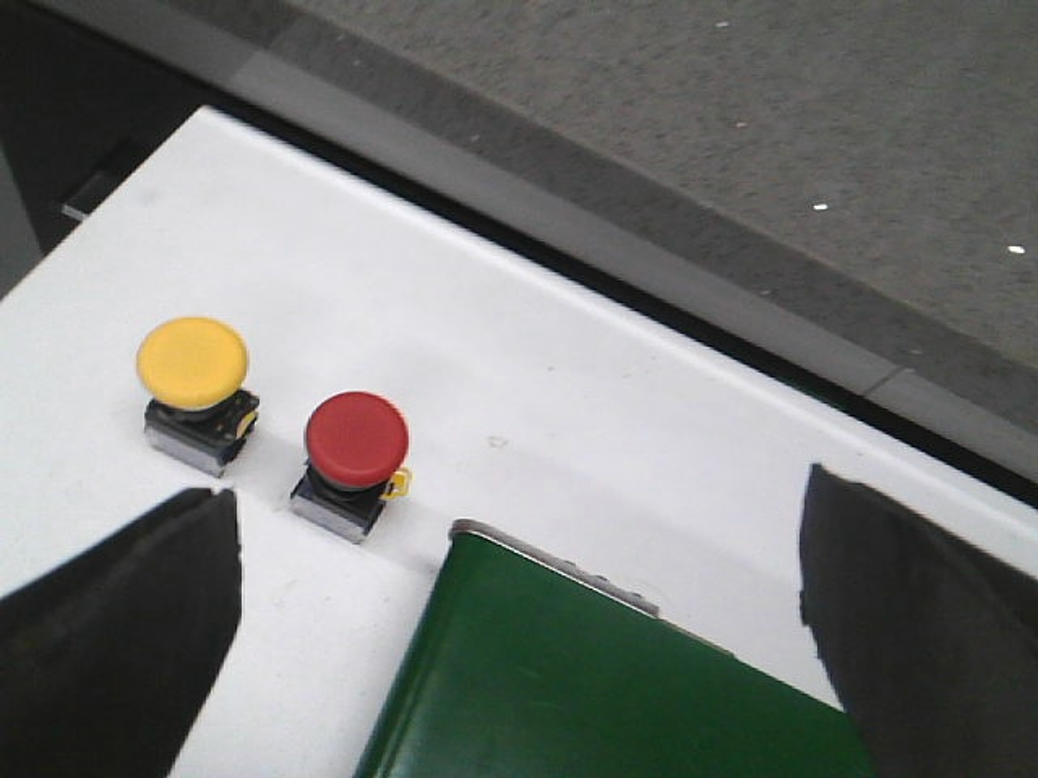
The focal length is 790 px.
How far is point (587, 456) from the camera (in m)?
0.400
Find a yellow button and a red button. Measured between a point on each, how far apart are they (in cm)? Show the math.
Yellow button: pixel (192, 360), depth ~ 29.3 cm
Red button: pixel (354, 430), depth ~ 29.6 cm
Difference across the image ~ 6.4 cm
Depth difference = 29.6 - 29.3 = 0.3 cm
Straight-line distance = sqrt(difference across the image**2 + depth difference**2) = sqrt(6.4**2 + 0.3**2) = 6.4 cm
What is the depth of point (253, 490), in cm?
34.8
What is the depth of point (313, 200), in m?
0.438
